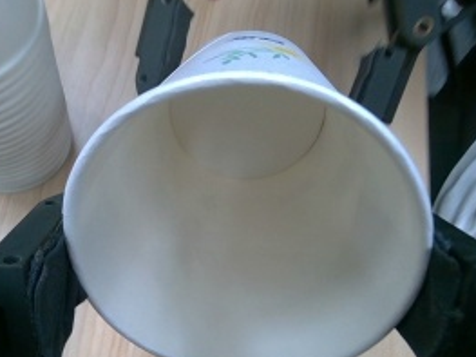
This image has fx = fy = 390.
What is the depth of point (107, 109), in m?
0.253
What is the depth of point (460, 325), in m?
0.071
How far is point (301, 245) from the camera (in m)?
0.118
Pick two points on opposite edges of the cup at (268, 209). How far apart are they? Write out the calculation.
True size ≈ 6.7 cm
Edge pixels: (114, 326), (383, 124)
Size in the image = √((383 − 114)² + (326 − 124)²) = 336 px
